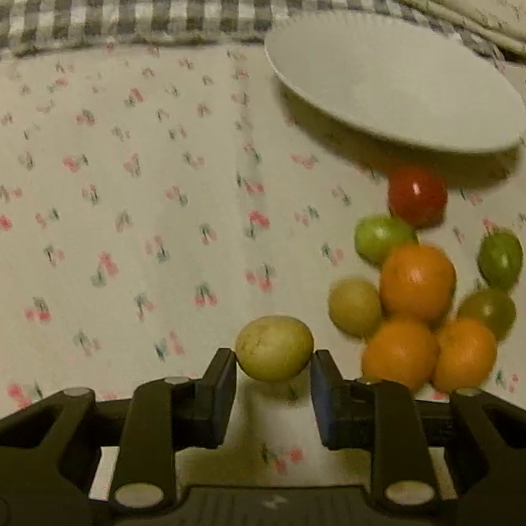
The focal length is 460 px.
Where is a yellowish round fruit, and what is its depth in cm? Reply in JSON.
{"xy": [274, 348], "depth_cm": 14.4}
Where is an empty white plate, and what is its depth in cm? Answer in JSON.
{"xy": [395, 84], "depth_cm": 37.2}
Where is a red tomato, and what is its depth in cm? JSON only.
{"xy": [416, 195], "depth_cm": 25.7}
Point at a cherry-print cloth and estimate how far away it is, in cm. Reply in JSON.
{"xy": [33, 238], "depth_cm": 23.1}
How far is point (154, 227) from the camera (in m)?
0.244
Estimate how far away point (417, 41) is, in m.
0.382
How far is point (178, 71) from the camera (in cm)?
34.6
